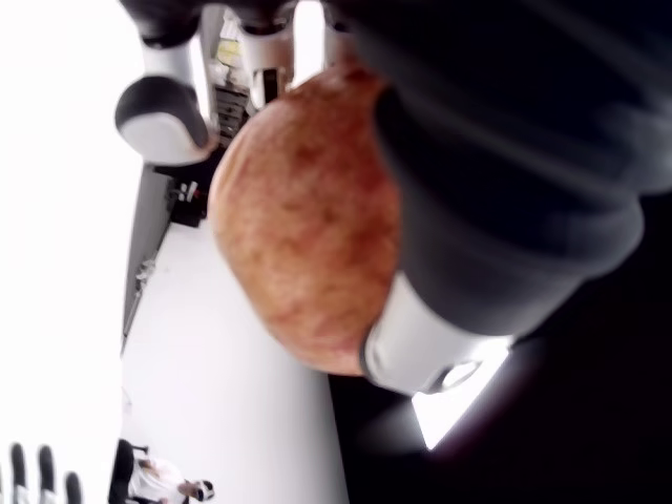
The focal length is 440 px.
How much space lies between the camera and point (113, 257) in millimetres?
564

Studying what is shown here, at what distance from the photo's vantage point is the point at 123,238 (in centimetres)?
59.3

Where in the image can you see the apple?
(305,230)

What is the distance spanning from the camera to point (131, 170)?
1.749 ft
